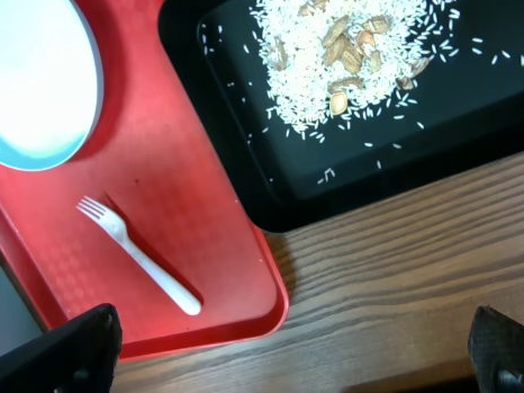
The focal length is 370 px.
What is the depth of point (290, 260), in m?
0.33
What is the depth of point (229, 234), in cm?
33.7
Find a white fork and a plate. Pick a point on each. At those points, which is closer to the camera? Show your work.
White fork: at (99, 213), depth ≈ 35.7 cm
Plate: at (19, 59), depth ≈ 32.3 cm
Comparison: 32.3 < 35.7
Answer: plate
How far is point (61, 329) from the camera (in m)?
0.07
